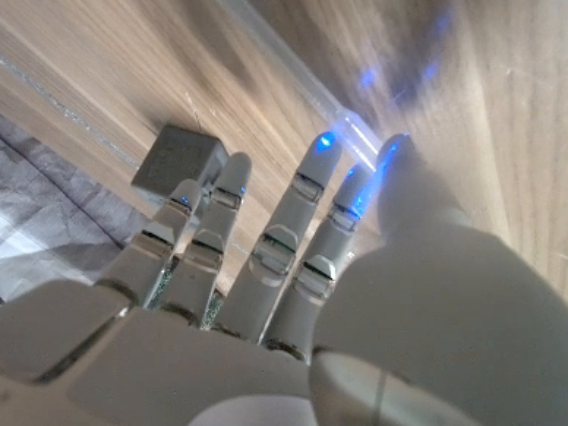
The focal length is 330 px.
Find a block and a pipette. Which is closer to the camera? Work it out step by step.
Block: at (177, 158), depth ≈ 24.2 cm
Pipette: at (306, 73), depth ≈ 14.6 cm
Comparison: 14.6 < 24.2
Closer to the camera: pipette
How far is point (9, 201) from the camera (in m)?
0.533
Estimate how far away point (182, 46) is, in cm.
16.9
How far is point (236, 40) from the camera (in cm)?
14.8
